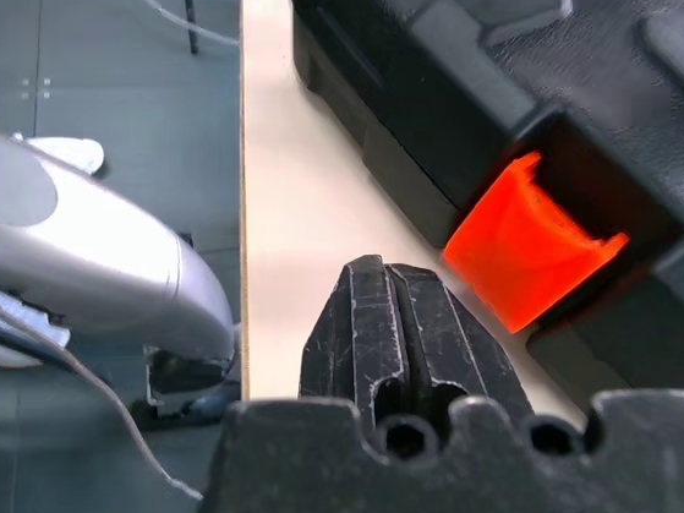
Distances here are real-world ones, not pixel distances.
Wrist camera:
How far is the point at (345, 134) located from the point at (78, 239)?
0.234 m
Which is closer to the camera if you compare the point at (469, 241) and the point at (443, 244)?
the point at (469, 241)
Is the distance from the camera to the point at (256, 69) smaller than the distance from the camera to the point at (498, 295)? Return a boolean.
false
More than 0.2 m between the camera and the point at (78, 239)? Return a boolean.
true
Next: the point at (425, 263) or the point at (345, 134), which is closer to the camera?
the point at (425, 263)
